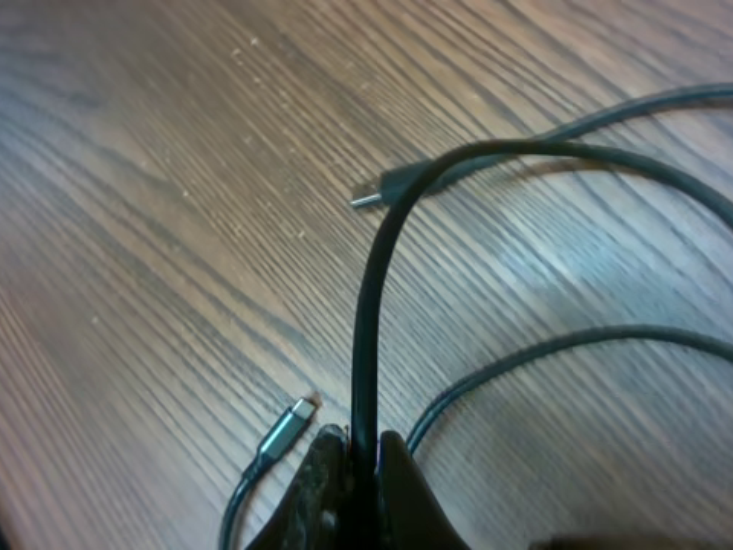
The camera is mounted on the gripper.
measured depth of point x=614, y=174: 17.5 cm.
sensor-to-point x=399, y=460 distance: 7.8 cm.
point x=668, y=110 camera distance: 17.1 cm.
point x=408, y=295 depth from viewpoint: 19.9 cm.
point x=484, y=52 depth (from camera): 19.5 cm.
